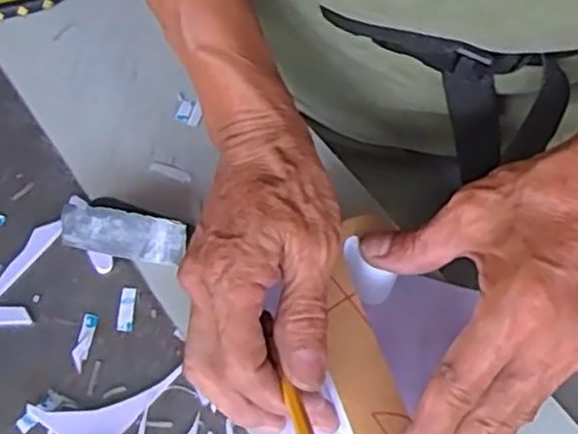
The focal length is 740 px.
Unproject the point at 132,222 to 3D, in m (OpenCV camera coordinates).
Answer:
(-0.088, 0.003, 0.406)

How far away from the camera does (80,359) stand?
394 millimetres

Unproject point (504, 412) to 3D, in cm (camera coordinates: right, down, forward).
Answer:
(8.9, 8.1, 30.9)

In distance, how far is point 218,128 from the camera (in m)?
0.37

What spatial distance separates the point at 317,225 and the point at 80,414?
162 mm

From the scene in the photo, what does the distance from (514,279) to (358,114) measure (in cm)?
17.1

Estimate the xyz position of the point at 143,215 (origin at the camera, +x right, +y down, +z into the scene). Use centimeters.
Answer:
(-8.1, -0.1, 40.4)

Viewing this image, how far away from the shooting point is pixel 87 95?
476 mm

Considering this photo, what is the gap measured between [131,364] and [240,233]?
0.12 metres

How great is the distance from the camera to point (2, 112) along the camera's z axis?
473 millimetres

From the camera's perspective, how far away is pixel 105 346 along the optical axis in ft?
1.31

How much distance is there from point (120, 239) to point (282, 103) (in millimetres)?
127

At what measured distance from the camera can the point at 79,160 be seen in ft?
1.48

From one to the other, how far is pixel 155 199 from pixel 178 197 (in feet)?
0.05

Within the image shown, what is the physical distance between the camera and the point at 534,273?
0.968 feet

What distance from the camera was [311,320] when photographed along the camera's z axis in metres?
0.33

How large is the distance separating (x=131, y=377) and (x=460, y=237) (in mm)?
187

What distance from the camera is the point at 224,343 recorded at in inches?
12.58
